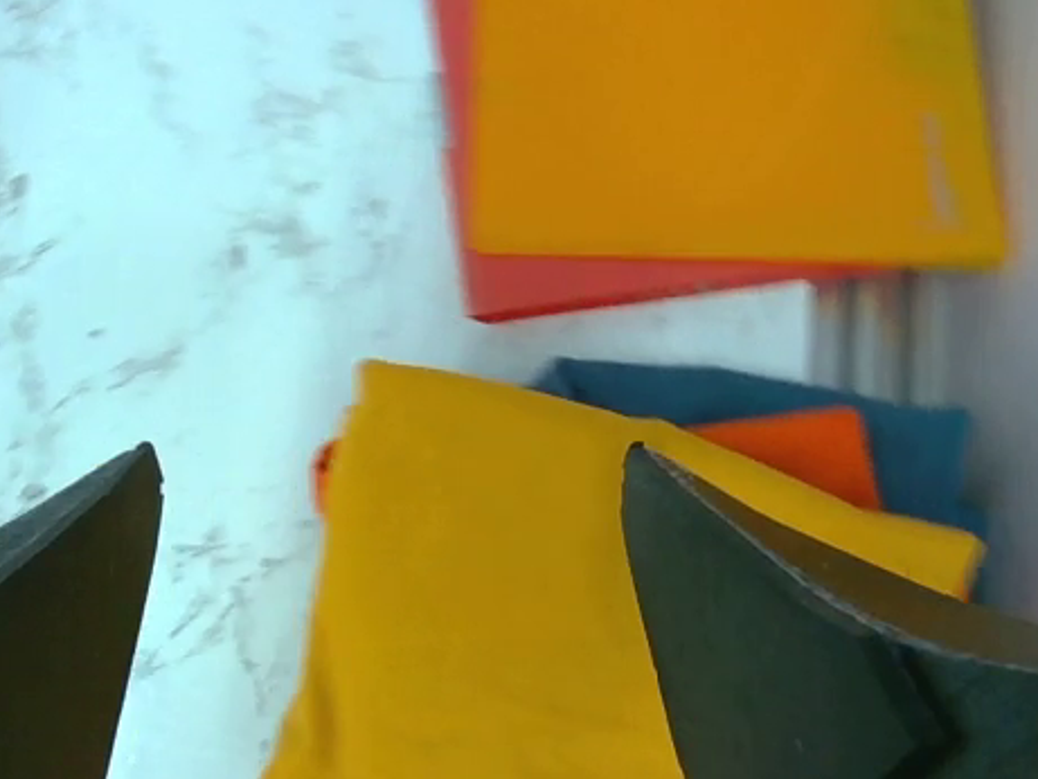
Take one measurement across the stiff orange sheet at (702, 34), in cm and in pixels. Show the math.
Physical size ~ 23.6 cm
Edges: (476, 29), (974, 41)
Size in pixels = sqrt((974 - 476)**2 + (41 - 29)**2) = 498 px
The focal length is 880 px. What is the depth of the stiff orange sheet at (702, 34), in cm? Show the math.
Depth = focal length * physical size / size in pixels = 880 * 23.6 / 498 = 41.7 cm
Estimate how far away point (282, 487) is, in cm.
41.2
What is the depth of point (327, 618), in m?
0.33
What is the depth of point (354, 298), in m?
0.43
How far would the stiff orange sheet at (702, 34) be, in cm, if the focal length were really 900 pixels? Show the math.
Depth = focal length * physical size / size in pixels = 900 * 23.6 / 498 = 42.7 cm
